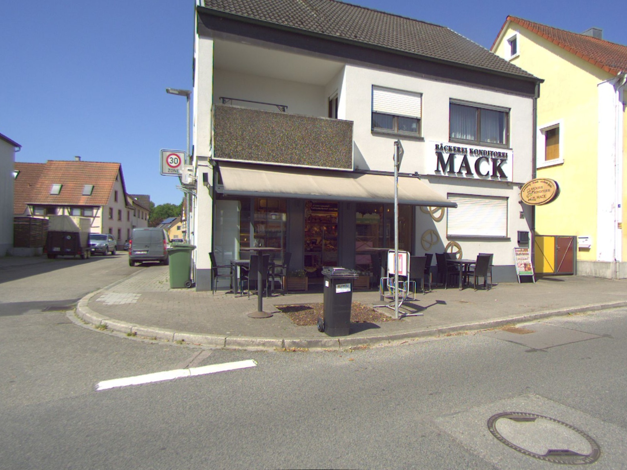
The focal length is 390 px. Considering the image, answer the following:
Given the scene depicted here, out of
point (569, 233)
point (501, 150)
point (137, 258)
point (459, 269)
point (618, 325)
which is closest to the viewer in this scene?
point (618, 325)

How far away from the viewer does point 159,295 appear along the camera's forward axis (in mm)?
8274

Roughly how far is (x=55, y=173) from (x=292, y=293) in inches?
1858

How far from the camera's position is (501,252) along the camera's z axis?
40.6ft

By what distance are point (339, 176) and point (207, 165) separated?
10.7 feet

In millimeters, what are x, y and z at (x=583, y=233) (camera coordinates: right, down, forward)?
(10523, -47, 14813)

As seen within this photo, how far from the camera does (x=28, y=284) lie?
1035 cm

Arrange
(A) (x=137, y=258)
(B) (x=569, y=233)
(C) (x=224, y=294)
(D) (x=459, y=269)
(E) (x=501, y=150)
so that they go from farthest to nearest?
(A) (x=137, y=258)
(B) (x=569, y=233)
(E) (x=501, y=150)
(D) (x=459, y=269)
(C) (x=224, y=294)

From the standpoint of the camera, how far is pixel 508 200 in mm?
12549

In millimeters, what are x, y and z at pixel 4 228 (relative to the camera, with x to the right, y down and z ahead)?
(-18304, -375, 23233)

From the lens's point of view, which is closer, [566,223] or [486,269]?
[486,269]

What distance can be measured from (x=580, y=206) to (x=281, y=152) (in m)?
12.7

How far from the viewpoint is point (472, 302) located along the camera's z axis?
8.17 m

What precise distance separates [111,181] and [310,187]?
147ft

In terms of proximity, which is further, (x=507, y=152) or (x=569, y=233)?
(x=569, y=233)

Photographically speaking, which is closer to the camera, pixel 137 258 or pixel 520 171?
pixel 520 171

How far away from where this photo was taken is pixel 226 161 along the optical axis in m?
9.34

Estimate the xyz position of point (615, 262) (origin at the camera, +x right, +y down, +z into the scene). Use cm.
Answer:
(1127, 97, 1418)

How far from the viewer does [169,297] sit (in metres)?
8.06

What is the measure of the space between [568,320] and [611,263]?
9.48m

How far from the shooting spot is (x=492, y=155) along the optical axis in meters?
12.1

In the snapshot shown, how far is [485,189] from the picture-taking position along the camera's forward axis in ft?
40.1

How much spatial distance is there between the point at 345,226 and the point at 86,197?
4212 centimetres
